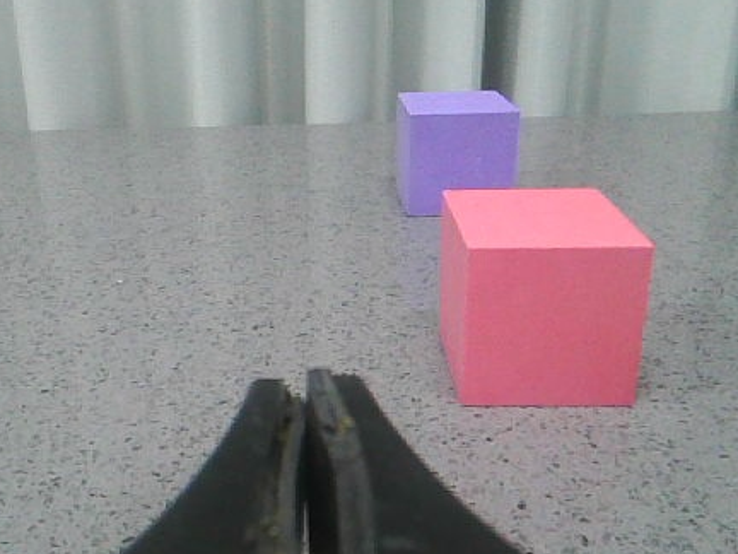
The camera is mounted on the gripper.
1. delta depth the point at [89, 67] vs the point at [631, 394]? (in centimetres) Answer in JSON.
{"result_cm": 37.7}
2. Give an estimate of the distance between the point at [721, 265] and the point at [57, 241]. (in centimetres) Answer in JSON.
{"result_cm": 34.1}
3. What distance separates the point at [385, 349] from the point at [89, 67]? (in centimetres) Answer in JSON.
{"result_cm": 46.5}
4. Quick one: the point at [385, 349] or the point at [721, 265], which is farther out from the camera? Answer in JSON.
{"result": "point at [721, 265]"}
5. What depth would a depth sensor at the camera report for the point at [585, 493]? (in centimetres) Answer in JSON.
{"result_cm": 26.1}
6. I want to know how far the point at [166, 404] is from the point at [631, 394]. (in centimetres) Answer in JSON.
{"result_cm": 16.4}
7. From the camera, how far is the point at [57, 241]? (in centimetres) Answer in JSON.
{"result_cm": 44.8}
